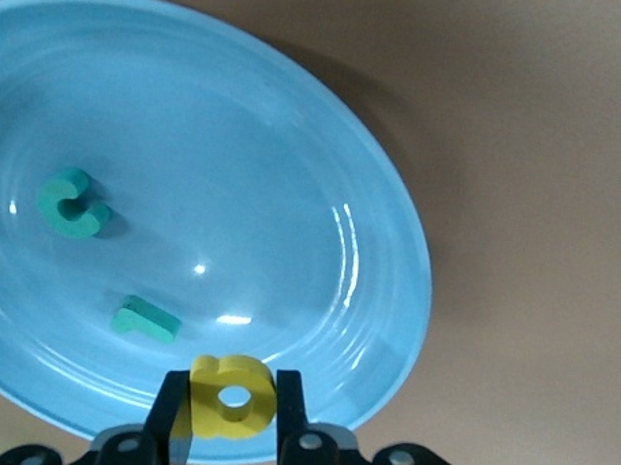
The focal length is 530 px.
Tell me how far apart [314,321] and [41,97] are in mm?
125

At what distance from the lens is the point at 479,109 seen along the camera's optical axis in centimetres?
15.9

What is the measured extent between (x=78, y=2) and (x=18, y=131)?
6.7 cm

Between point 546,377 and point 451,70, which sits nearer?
point 451,70

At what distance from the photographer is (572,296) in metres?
0.196

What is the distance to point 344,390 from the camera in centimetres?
21.1

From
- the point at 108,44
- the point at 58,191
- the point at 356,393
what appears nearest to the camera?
the point at 108,44

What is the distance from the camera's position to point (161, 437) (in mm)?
125

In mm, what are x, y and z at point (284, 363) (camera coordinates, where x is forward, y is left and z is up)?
(218, 11, -53)

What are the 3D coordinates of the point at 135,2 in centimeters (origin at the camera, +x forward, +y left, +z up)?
(12.3, 4.3, 5.7)

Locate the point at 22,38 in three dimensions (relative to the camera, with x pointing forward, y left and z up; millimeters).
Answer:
(145, 85, 57)

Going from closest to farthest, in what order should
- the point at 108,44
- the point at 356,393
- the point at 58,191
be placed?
the point at 108,44 → the point at 58,191 → the point at 356,393

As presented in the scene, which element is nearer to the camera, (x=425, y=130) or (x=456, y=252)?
(x=425, y=130)

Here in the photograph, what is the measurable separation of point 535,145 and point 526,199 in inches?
0.76

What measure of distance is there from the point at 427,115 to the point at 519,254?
0.201ft

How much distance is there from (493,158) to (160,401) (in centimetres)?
12.1

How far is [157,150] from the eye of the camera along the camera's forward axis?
17.2 cm

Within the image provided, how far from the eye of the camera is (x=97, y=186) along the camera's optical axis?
0.182 meters

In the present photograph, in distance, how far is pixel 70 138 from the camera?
0.171m

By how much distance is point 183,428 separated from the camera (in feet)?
0.478

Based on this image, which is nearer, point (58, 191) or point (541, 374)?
point (58, 191)

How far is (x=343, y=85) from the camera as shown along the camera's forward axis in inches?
6.23

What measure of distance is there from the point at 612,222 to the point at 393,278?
7.1cm
